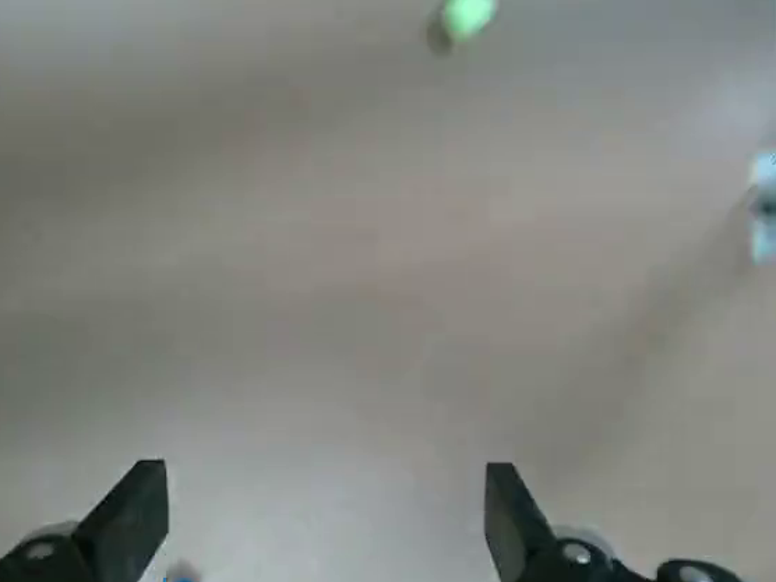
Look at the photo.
Q: How far must you still advance to be level with the green block at (x=469, y=9), in centimeters?
A: 18.7
Q: What's the left-right and up-down distance between where the gripper is pointing and the green block at (x=469, y=9), in centimeters? Positive means right and up.
A: [7.0, 19.7]
